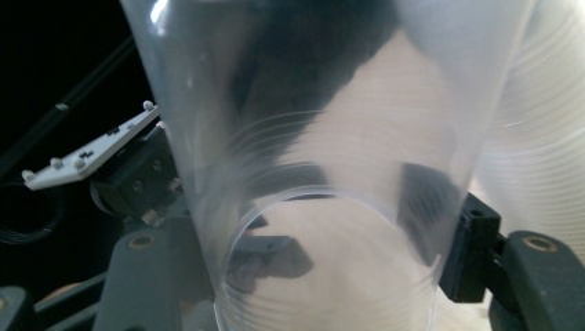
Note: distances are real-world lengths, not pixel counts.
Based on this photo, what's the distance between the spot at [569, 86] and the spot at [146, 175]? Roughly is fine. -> About 219 mm
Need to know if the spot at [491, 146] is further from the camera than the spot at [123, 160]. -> No
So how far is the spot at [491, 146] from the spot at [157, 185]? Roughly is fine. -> About 192 mm
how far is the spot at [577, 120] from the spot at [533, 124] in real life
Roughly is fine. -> About 16 mm
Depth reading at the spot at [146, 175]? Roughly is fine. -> About 190 mm
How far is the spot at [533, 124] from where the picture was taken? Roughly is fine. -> About 128 mm
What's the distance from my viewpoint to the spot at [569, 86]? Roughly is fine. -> About 120 mm
